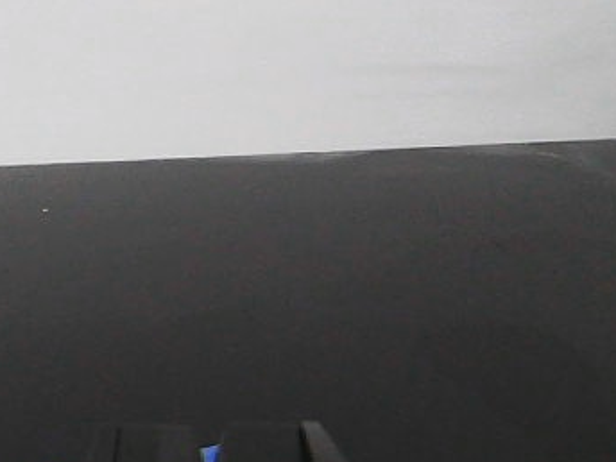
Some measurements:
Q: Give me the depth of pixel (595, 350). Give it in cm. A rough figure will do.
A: 49
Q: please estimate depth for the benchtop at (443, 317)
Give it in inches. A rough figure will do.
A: 21
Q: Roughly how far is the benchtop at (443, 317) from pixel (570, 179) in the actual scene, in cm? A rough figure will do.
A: 29
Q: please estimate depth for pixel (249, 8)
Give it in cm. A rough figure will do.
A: 79
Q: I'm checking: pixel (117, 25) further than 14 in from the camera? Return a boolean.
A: true
